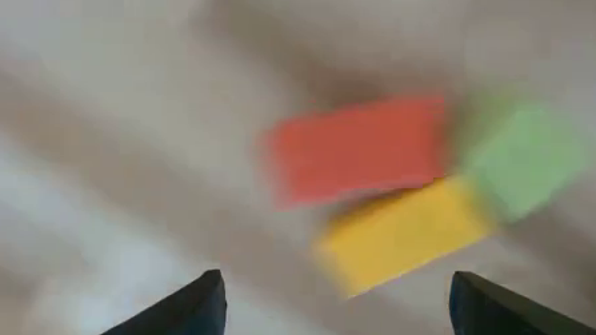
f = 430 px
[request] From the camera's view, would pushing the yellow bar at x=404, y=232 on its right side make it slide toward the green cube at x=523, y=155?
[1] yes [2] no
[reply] 2
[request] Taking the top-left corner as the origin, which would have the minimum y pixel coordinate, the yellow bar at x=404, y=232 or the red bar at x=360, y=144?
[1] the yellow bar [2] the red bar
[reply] 2
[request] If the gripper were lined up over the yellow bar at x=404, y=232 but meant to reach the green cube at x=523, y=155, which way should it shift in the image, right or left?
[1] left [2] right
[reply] 2
